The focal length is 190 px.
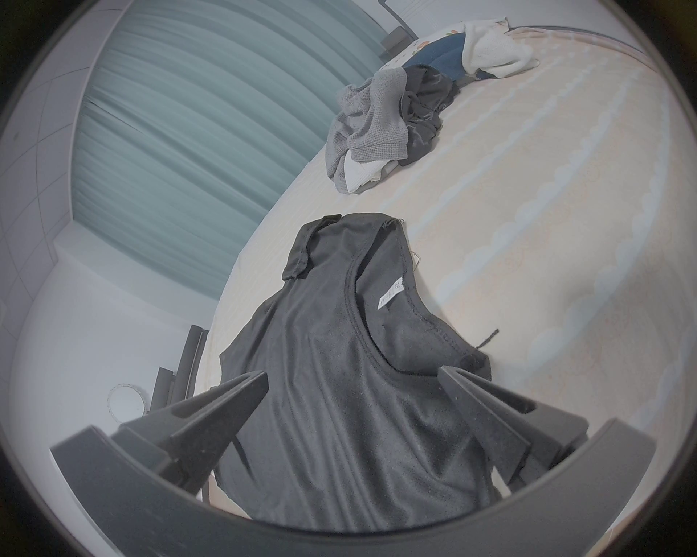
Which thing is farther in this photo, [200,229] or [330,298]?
[200,229]

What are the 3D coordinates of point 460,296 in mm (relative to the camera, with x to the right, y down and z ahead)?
(83, 13, 126)

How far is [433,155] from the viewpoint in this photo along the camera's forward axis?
21.7 cm

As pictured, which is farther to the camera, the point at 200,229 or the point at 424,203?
the point at 200,229

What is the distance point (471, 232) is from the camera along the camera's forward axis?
13.9 centimetres

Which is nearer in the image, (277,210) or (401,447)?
(401,447)

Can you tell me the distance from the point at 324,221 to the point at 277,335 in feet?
0.639

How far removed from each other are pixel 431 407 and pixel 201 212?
210.2 cm

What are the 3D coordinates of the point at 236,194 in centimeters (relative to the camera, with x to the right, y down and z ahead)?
(-97.5, -73.4, 140.6)

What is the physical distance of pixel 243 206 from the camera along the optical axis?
59.04 inches

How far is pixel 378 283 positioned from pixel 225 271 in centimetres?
237.0

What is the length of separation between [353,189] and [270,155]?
1.382 m

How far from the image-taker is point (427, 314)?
13.1 centimetres

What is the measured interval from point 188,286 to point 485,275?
301.8 cm

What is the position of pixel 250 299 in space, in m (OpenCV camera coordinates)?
(-0.287, 0.063, 0.511)

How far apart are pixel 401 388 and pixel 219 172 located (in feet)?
6.037

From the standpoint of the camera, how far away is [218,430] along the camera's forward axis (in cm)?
4.8

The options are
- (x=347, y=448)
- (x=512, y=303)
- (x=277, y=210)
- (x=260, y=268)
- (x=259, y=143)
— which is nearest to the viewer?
(x=512, y=303)

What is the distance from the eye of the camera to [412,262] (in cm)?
16.8

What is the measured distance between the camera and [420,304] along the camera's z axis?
139 mm

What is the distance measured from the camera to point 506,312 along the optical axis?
97 mm

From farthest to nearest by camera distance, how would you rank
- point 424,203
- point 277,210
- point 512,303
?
point 277,210
point 424,203
point 512,303

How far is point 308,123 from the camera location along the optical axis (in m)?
1.117
